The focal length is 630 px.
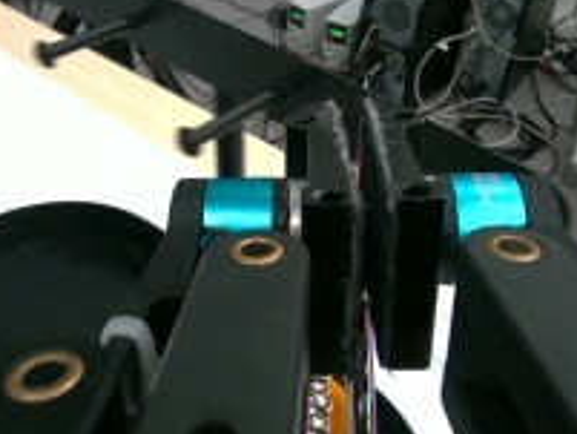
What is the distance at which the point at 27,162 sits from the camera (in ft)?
1.46

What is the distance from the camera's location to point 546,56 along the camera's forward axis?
1792 millimetres

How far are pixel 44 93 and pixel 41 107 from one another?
20 mm

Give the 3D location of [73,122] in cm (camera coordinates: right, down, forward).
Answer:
(-16.6, -7.3, 48.1)

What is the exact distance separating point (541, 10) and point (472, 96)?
0.903ft

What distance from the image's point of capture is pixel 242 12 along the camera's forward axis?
2.03 m

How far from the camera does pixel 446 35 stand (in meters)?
1.58

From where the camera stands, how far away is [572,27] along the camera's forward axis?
200.4 cm

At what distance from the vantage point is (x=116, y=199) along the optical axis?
1.378ft

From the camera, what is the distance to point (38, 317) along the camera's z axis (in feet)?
1.13

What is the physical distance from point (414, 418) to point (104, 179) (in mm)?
258

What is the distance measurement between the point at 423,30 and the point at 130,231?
4.219 ft

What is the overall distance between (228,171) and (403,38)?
1.35 m

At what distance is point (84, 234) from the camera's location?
0.38 meters

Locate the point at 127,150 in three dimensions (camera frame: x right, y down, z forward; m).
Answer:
(-0.118, -0.049, 0.458)

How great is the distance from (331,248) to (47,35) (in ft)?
1.99

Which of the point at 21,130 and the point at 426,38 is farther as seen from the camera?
the point at 426,38

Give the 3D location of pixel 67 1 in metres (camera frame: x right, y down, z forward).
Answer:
(-0.085, -0.083, 0.237)

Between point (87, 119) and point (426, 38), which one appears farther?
point (426, 38)

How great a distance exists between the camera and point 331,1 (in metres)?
1.76
